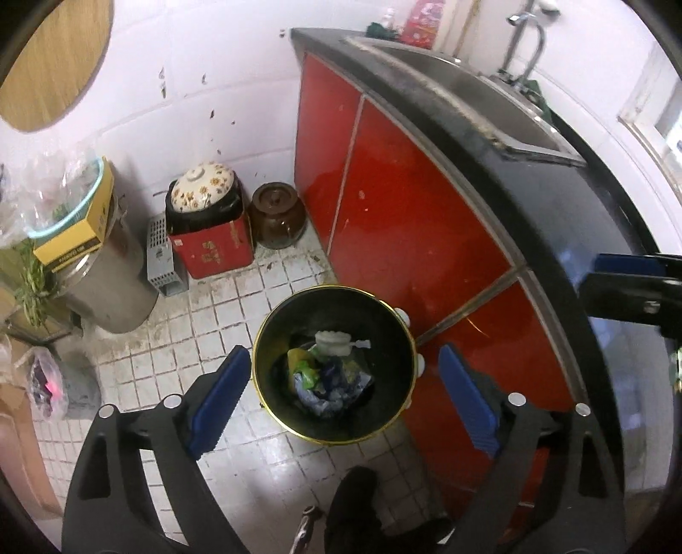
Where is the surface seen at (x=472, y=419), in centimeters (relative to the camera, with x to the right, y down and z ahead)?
(4.6, 5.0, 7.4)

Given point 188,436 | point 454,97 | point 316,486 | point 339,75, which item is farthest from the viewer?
point 316,486

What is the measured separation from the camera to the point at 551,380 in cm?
21.3

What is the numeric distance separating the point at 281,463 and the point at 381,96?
991 millimetres

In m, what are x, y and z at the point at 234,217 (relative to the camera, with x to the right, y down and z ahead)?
(-0.356, -0.197, 0.812)

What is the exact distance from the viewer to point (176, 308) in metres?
0.835

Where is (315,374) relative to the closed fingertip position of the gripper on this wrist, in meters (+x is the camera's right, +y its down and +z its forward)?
(-0.057, 0.184, 0.428)

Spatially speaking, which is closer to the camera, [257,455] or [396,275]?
[396,275]

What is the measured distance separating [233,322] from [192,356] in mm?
201

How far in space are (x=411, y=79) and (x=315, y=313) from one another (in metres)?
0.460

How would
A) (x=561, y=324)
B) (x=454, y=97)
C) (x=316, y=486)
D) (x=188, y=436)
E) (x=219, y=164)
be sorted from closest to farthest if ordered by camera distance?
(x=188, y=436), (x=561, y=324), (x=454, y=97), (x=316, y=486), (x=219, y=164)

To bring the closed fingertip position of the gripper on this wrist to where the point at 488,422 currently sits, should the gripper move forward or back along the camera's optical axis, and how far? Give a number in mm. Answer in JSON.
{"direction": "back", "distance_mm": 68}

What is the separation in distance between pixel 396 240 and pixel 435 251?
11.2 cm

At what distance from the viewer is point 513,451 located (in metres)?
0.047

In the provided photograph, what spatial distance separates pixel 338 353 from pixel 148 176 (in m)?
0.872

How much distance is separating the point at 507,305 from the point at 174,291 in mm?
1010

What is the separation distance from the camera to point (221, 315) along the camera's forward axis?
879 millimetres

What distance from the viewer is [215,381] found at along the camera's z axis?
82mm

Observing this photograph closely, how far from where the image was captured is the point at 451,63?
1.623 ft

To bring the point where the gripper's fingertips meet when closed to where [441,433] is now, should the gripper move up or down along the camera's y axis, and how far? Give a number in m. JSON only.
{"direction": "down", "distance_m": 0.330}

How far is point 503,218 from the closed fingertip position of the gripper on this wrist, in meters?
0.225

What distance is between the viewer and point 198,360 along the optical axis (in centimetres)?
78.8

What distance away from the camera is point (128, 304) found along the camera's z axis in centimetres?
67.6

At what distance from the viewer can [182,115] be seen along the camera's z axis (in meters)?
0.608

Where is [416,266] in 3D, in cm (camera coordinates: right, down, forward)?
(13.0, -1.7, 43.6)

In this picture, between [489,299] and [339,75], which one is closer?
[489,299]

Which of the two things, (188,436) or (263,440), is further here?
(263,440)
